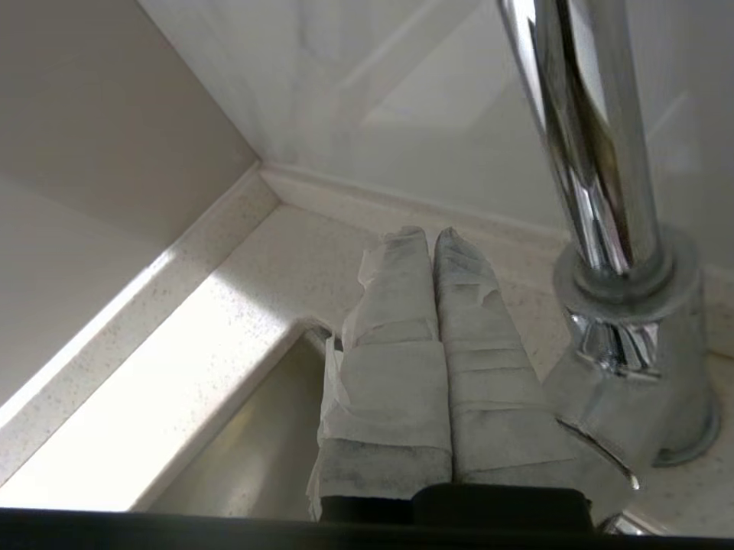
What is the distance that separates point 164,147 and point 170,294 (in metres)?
0.148

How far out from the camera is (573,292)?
17.0cm

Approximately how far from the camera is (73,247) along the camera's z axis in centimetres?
47.0

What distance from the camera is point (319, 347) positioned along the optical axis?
0.400 m

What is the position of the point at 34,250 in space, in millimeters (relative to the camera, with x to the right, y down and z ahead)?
(-303, -22, 452)

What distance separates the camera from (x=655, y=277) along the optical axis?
15.8 centimetres

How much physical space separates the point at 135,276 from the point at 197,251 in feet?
0.219

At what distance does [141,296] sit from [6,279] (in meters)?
0.111

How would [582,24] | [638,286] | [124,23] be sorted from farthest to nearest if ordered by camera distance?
[124,23], [638,286], [582,24]

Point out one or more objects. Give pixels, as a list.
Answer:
- chrome faucet (605, 192)
- speckled table (219, 321)

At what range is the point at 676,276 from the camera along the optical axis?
0.522 ft

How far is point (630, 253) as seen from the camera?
153 mm

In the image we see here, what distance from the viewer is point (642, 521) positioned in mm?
209

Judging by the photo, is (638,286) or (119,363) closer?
(638,286)

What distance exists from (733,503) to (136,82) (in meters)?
0.539

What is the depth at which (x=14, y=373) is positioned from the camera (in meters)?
0.460

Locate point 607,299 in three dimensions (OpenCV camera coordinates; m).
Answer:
(0.080, 0.008, 0.162)

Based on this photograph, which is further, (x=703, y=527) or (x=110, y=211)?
(x=110, y=211)
